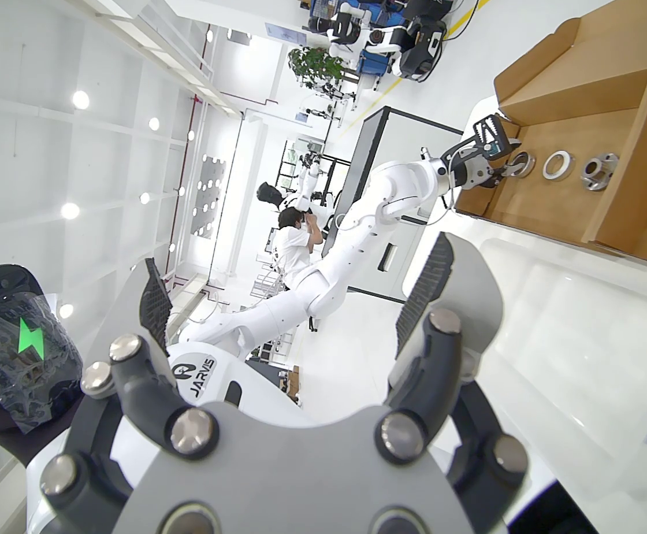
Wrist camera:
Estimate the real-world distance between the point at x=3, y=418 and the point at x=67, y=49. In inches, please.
The distance is about 168.0 in.
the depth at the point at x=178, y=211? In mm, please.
Depth: 5891 mm.
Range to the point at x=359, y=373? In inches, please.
It's roughly 124.7 in from the lens.
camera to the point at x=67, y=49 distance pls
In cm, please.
That's 254.2 cm.
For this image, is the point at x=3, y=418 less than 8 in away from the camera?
No
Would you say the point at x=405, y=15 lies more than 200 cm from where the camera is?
Yes
